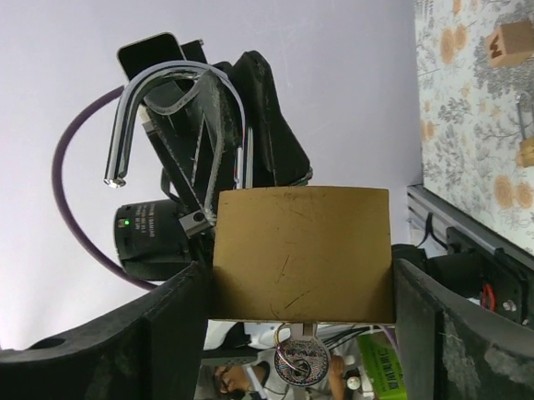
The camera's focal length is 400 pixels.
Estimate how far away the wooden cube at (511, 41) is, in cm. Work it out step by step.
Physical size ≈ 3.8 cm
Edges: (508, 24), (515, 65)
Size in pixels = √((515 − 508)² + (65 − 24)²) = 42 px
Depth = focal length × physical size / size in pixels = 400 × 3.8 / 42 = 36.2 cm
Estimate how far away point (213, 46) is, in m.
0.709
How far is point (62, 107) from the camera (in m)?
0.721
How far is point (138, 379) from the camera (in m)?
0.079
